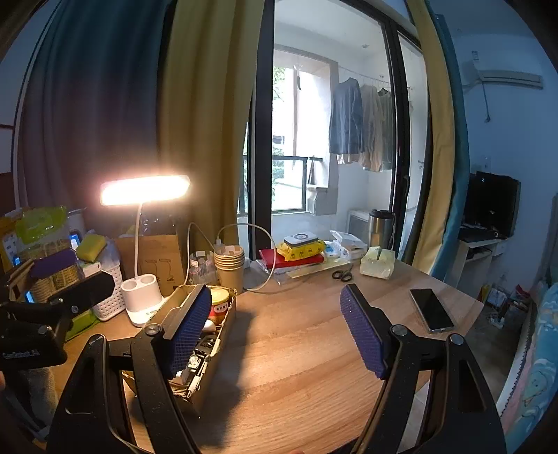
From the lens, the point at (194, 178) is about 55.4 cm away.
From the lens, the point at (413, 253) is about 109.1 cm away.
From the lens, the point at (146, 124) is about 40.8 cm away.
